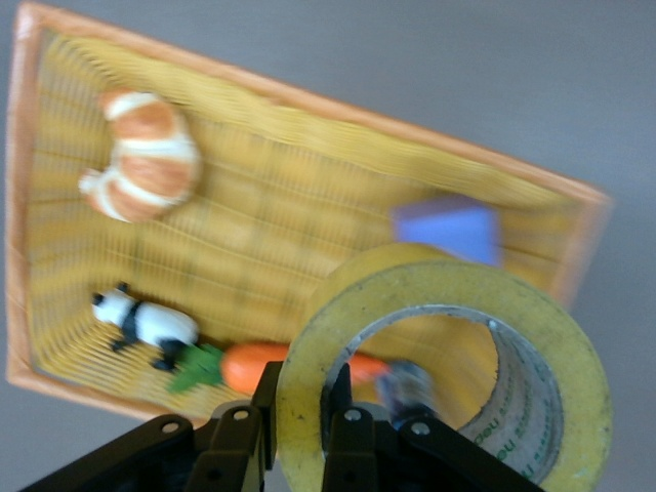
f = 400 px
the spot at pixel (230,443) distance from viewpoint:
0.10m
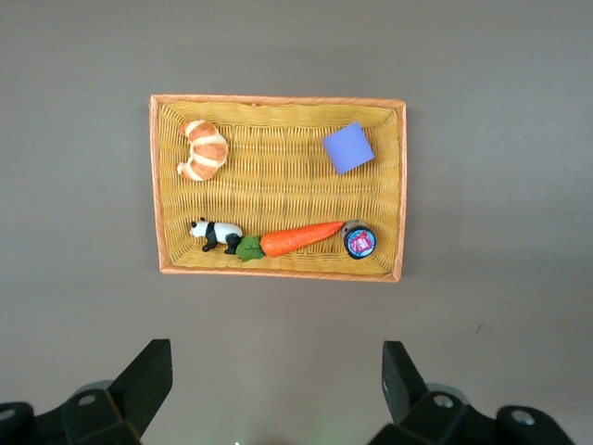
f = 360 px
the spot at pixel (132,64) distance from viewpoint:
0.61m
